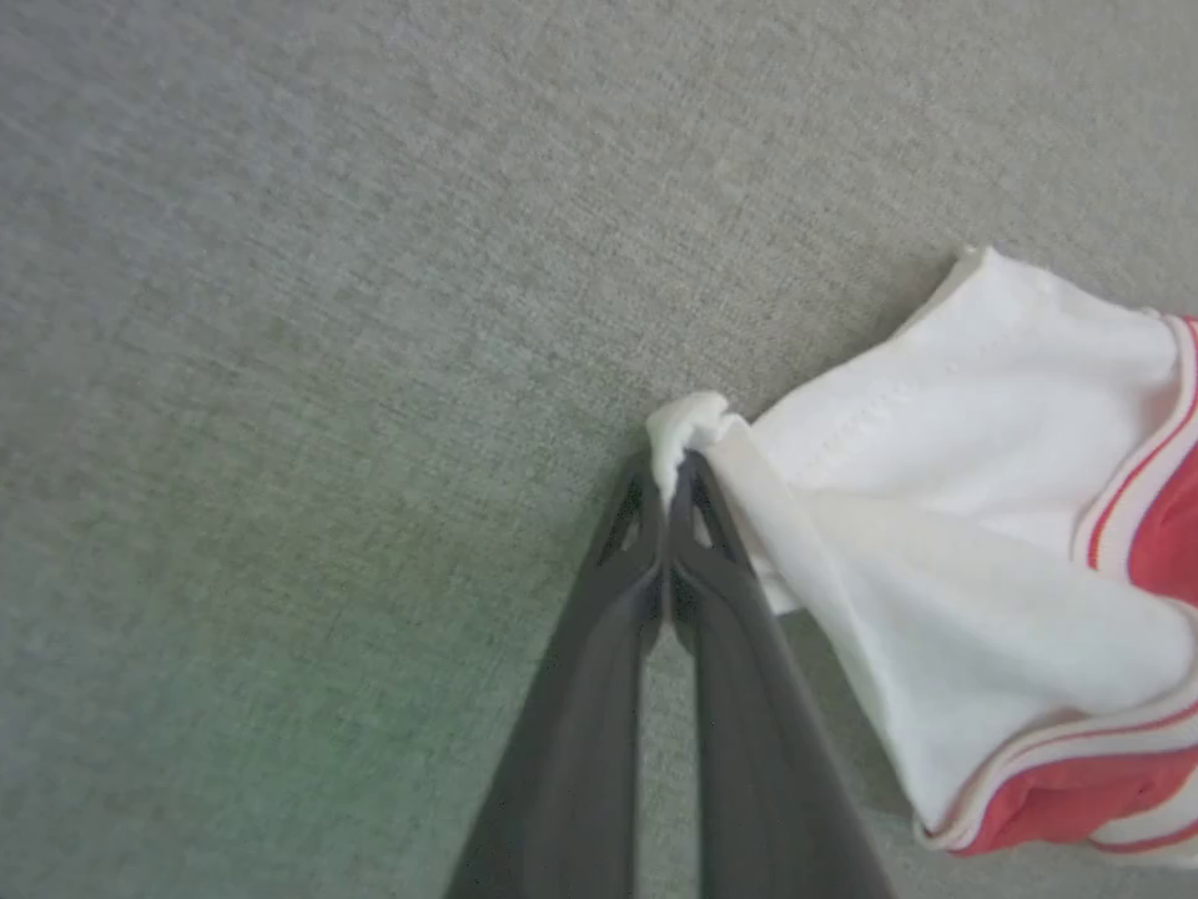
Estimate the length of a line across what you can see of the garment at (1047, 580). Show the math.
True size ~ 12.4 cm
Edges: (1047, 272), (1047, 838)
Apparent size = 838 - 272 = 566 px
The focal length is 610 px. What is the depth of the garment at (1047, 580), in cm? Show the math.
Depth = focal length * true size / apparent size = 610 * 12.4 / 566 = 13.4 cm
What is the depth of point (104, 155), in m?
0.080
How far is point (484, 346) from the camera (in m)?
0.097
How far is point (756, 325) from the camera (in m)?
0.116
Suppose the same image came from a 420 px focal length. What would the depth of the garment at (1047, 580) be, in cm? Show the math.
Depth = focal length * true size / apparent size = 420 * 12.4 / 566 = 9.2 cm
